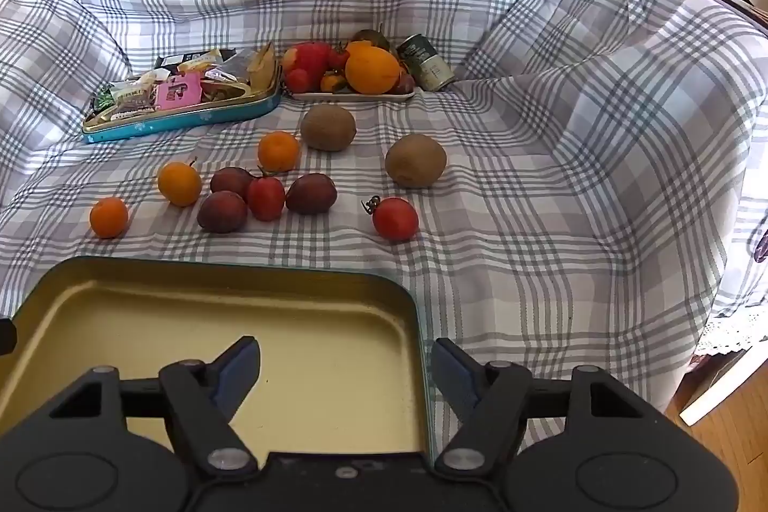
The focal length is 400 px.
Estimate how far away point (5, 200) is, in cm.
41.5
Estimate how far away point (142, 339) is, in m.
0.269
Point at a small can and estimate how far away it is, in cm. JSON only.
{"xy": [417, 52], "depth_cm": 57.2}
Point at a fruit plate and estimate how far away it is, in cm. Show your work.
Pixel: (358, 96)
Endpoints: (293, 98), (416, 94)
Size in the image = √((416 - 293)² + (98 - 94)²) = 123 px
Physical size ≈ 17.1 cm
Distance from the camera = focal length × physical size / size in the image = 400 × 17.1 / 123 = 55.6 cm
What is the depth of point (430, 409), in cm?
23.1
